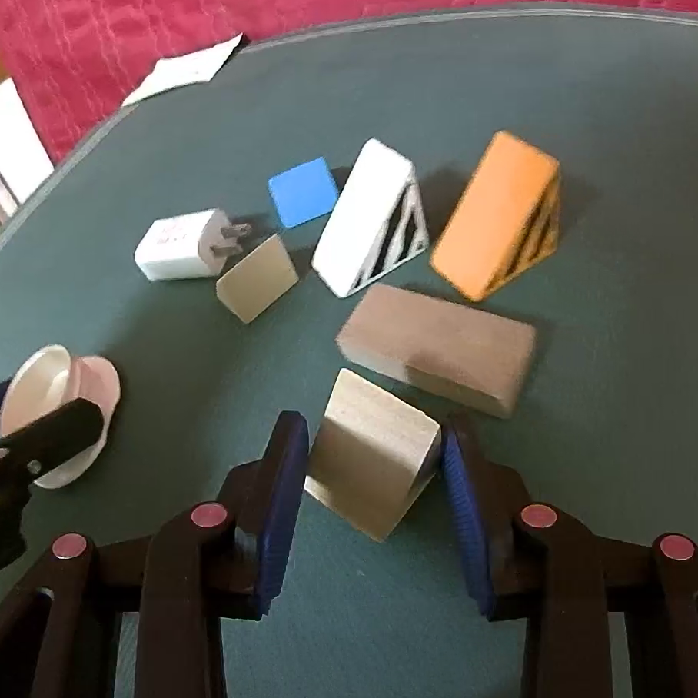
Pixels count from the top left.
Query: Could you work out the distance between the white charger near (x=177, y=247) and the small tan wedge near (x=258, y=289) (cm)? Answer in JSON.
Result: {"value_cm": 5.1}
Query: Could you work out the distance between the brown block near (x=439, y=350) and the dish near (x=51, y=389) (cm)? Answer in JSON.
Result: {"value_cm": 15.9}
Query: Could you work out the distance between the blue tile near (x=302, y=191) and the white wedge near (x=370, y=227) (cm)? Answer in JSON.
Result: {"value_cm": 6.4}
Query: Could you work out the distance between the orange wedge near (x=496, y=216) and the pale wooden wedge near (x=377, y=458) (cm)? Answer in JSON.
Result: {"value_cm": 9.4}
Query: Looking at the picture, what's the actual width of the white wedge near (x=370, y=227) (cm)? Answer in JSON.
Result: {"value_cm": 4.0}
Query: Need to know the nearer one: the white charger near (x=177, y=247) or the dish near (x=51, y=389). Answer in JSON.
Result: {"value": "dish"}
